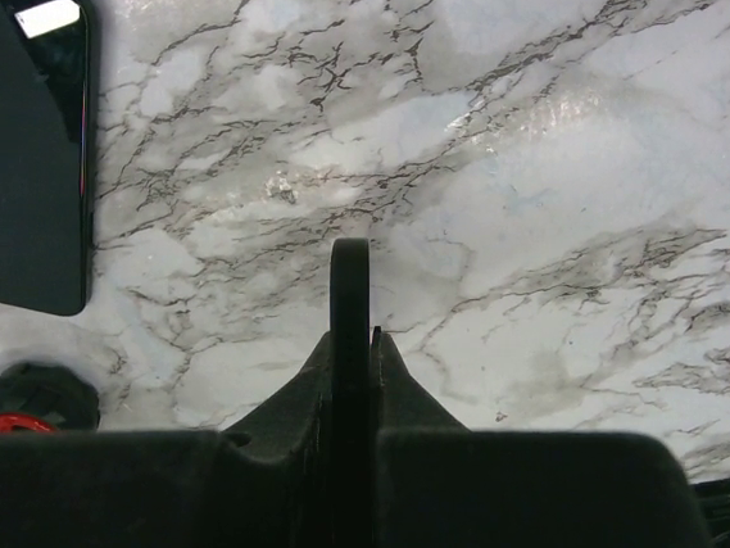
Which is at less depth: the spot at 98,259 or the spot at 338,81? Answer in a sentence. The nearer one is the spot at 338,81.
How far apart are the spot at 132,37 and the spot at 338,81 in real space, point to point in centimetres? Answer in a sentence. It comes to 7.7 cm.
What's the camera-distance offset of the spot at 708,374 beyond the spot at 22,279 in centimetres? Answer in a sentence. The spot at 708,374 is farther by 5.3 cm.
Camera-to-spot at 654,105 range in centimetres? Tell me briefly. Close to 20.3 cm.
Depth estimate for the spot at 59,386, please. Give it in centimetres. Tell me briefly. About 25.9 cm from the camera.
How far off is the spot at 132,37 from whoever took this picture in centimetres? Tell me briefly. 18.7 cm.
